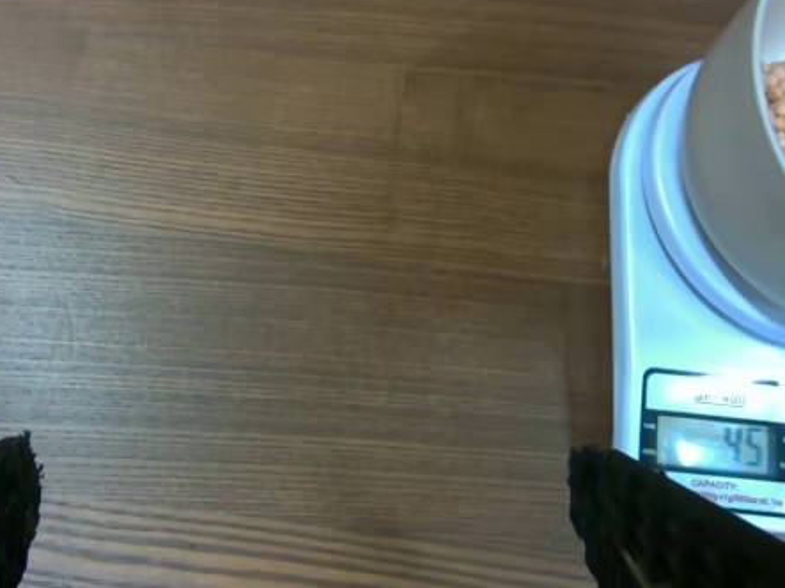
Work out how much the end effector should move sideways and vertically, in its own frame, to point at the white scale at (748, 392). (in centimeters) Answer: The gripper should go 18.0 cm right and 7.8 cm down.
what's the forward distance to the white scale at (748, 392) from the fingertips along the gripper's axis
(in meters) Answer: 0.121 m in the pointing direction.
